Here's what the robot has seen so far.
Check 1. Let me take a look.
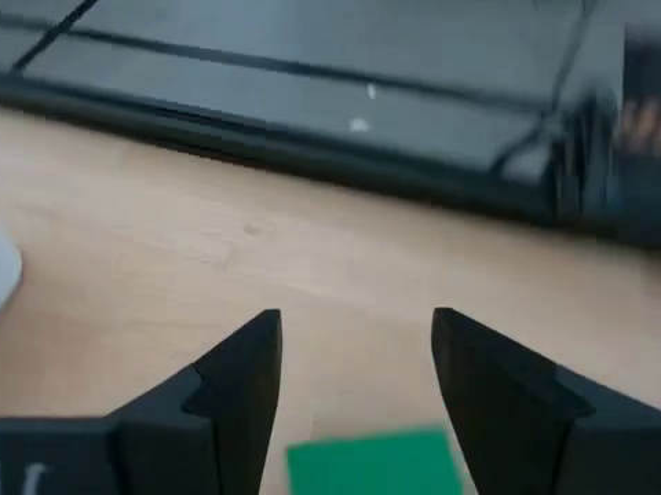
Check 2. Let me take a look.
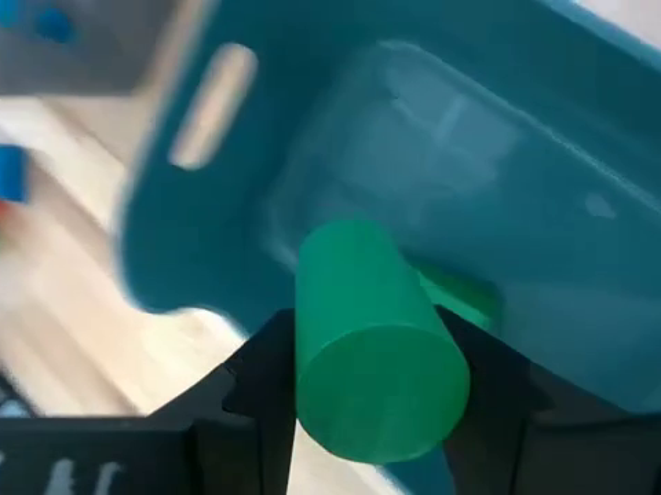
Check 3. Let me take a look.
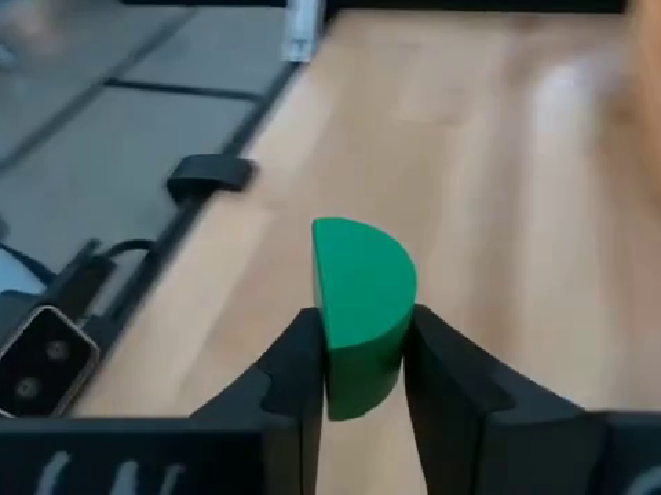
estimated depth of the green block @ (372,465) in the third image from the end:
0.16 meters
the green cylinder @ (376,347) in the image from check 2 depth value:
0.07 meters
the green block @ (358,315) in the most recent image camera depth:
0.09 meters
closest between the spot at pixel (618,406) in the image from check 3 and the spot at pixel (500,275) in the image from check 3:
the spot at pixel (618,406) in the image from check 3
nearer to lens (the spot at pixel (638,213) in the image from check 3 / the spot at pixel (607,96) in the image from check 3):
the spot at pixel (638,213) in the image from check 3
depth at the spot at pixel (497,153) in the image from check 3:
0.28 meters
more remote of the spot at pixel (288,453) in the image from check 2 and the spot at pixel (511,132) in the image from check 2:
the spot at pixel (511,132) in the image from check 2
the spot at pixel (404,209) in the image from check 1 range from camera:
0.21 meters
